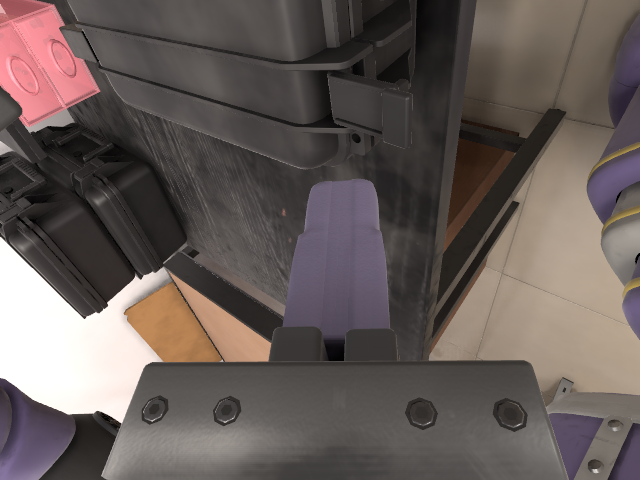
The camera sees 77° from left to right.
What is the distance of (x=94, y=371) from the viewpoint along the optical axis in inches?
46.69

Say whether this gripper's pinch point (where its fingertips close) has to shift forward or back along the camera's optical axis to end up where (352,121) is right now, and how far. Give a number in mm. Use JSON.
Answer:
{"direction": "forward", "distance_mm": 55}

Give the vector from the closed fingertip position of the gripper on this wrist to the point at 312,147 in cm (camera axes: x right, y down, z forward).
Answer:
(-1.2, -3.5, 8.0)

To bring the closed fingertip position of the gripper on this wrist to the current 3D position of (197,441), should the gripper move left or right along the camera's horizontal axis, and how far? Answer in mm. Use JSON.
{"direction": "left", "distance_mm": 27}

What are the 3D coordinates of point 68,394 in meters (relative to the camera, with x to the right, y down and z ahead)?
(-0.716, 0.440, 1.145)

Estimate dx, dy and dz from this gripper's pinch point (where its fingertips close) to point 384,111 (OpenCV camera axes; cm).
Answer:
(1.8, -3.9, 3.4)

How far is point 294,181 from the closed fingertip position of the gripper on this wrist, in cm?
33.1

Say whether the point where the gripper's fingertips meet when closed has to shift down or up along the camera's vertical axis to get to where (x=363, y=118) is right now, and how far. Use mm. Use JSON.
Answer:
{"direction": "up", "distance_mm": 41}

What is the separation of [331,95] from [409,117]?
0.043 m

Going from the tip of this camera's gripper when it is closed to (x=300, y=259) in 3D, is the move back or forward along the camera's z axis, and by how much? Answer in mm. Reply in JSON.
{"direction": "back", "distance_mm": 28}

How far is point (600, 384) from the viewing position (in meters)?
1.438

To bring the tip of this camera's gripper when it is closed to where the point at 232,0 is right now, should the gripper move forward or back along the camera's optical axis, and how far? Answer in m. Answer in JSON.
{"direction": "forward", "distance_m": 0.046}

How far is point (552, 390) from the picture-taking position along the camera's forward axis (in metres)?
1.633

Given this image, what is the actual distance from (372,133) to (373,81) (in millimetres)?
22

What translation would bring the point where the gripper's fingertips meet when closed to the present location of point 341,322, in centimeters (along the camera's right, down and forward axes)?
(-0.3, 3.1, -4.1)

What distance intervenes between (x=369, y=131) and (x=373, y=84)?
2.2 cm

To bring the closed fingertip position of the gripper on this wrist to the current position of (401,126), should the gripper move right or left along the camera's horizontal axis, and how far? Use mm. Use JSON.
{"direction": "right", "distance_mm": 25}

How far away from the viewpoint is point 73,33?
0.290m

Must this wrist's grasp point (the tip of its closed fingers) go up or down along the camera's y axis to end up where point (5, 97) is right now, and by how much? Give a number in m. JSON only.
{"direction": "up", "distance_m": 0.036}

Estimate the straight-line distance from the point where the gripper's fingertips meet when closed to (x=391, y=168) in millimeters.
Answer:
229
